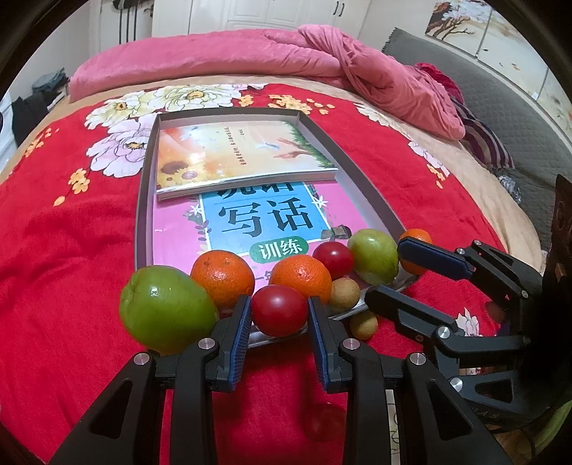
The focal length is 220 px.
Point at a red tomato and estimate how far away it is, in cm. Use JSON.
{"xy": [279, 307], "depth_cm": 10.6}
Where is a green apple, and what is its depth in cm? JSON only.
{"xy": [165, 310], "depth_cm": 7.9}
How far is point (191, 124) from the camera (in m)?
0.255
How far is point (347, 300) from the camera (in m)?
0.145
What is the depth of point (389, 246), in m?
0.159
